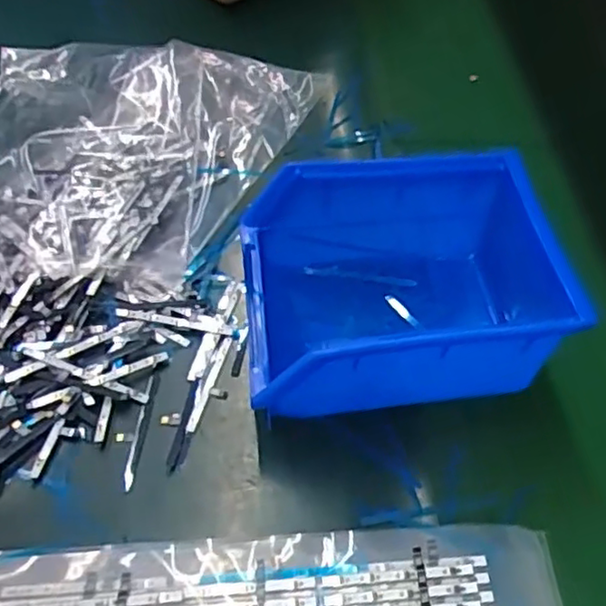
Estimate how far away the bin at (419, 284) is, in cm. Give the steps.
Endpoints: (245, 304), (592, 304)
Physical span ~ 16.6 cm
Apparent span = 592 - 245 = 347 px
Focal length ~ 640 px
Depth = focal length * physical span / apparent span = 640 * 16.6 / 347 = 30.6 cm
